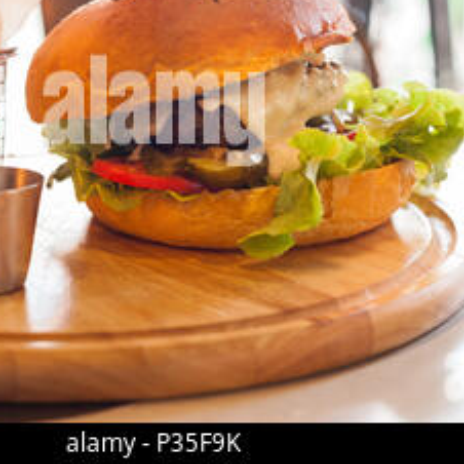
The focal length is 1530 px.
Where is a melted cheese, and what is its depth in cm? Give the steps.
Position in the image: (282, 107)
Edges: (245, 126), (345, 74)
Apparent size = √((345 - 245)² + (126 - 74)²) = 113 px
True size ≈ 4.0 cm
Distance = focal length · true size / apparent size = 1530 · 4.0 / 113 = 54.2 cm
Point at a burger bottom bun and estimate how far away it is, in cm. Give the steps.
Position in the image: (255, 210)
Edges: (103, 222), (407, 198)
Apparent size = √((407 - 103)² + (222 - 198)²) = 305 px
True size ≈ 10.3 cm
Distance = focal length · true size / apparent size = 1530 · 10.3 / 305 = 51.7 cm
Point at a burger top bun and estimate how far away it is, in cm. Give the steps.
Position in the image: (183, 31)
Edges: (31, 64), (335, 3)
Apparent size = √((335 - 31)² + (64 - 3)²) = 310 px
True size ≈ 10.8 cm
Distance = focal length · true size / apparent size = 1530 · 10.8 / 310 = 53.3 cm
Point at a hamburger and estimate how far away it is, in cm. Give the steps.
Position in the image: (233, 113)
Edges: (27, 76), (450, 155)
Apparent size = √((450 - 27)² + (155 - 76)²) = 430 px
True size ≈ 15.0 cm
Distance = focal length · true size / apparent size = 1530 · 15.0 / 430 = 53.4 cm
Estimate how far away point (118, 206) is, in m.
0.525
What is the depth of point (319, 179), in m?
0.516
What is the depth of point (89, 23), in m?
0.551
